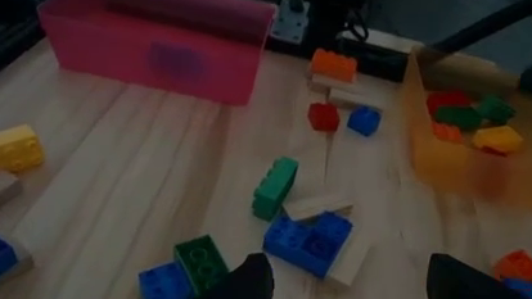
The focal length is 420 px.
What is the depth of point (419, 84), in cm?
54.9
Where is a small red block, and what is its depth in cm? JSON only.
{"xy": [324, 118], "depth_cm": 52.8}
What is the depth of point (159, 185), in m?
0.409
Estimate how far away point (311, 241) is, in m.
0.375
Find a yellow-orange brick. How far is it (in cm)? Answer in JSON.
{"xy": [8, 149], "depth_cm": 36.2}
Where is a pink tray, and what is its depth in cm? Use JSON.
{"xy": [130, 13], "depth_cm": 61.7}
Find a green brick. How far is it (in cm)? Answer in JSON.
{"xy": [195, 252], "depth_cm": 34.0}
